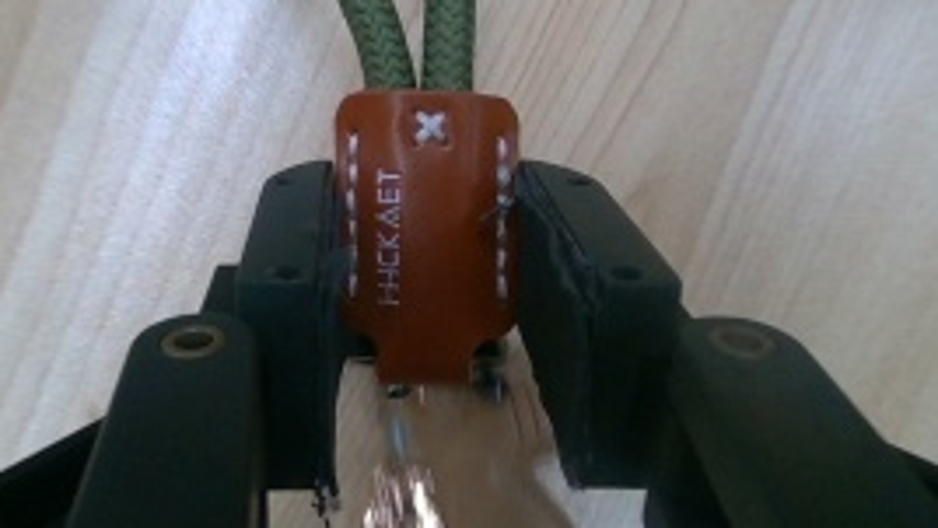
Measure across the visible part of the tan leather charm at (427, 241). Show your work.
Physical size: about 4.0 cm
Edges: (427, 92), (427, 382)
Apparent size = 382 - 92 = 290 px
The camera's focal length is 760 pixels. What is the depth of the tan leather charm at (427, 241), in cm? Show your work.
Distance = focal length * physical size / apparent size = 760 * 4.0 / 290 = 10.5 cm
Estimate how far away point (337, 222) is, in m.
0.10
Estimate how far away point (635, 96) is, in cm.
14.6
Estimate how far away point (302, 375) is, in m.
0.08
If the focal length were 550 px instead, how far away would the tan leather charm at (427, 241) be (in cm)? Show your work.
Distance = focal length * physical size / apparent size = 550 * 4.0 / 290 = 7.6 cm
